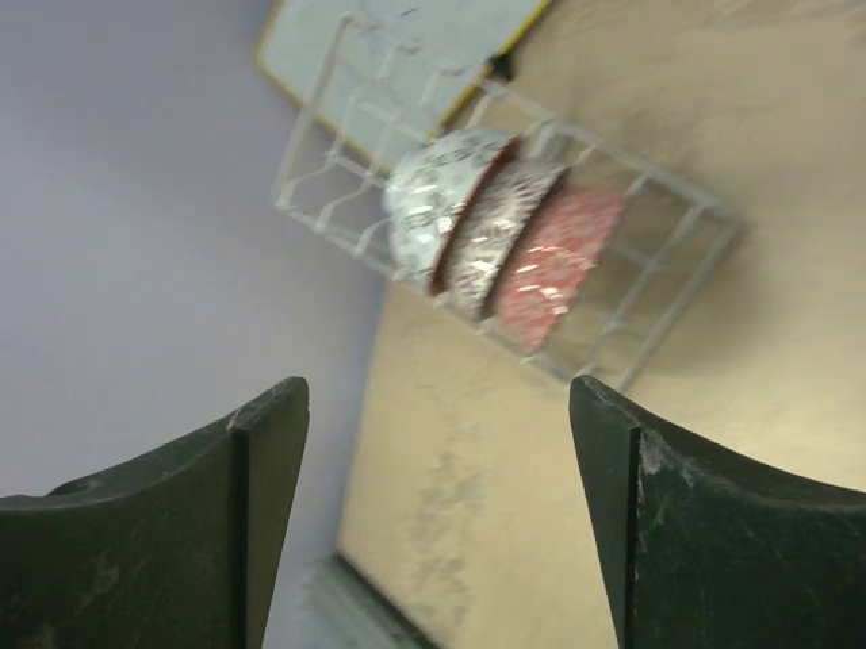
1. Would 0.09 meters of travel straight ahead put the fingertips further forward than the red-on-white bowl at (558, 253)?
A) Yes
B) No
B
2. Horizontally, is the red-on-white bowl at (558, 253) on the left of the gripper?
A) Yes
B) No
B
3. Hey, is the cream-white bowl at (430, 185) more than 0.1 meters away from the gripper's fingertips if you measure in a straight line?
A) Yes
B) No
A
